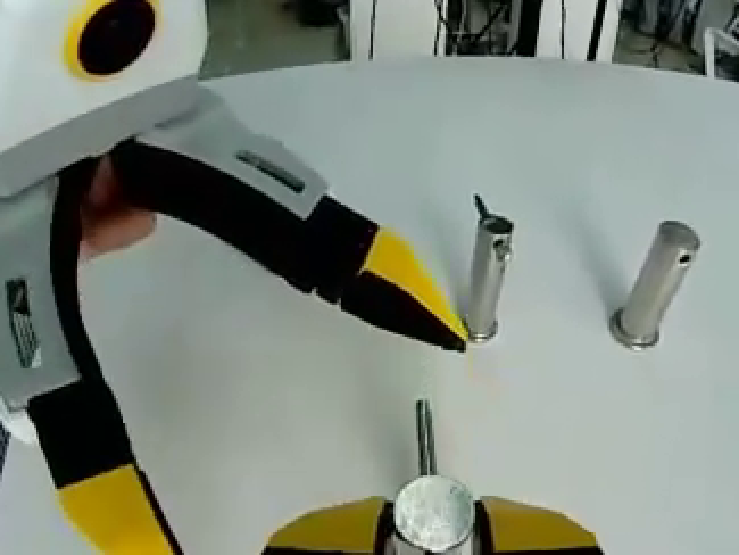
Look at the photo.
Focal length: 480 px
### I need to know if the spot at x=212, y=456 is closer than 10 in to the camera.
Yes

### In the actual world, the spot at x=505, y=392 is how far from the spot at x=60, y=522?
Around 8 in

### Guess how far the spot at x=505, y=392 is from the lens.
Around 8 in

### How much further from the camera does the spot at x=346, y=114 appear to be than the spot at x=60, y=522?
Around 9 in

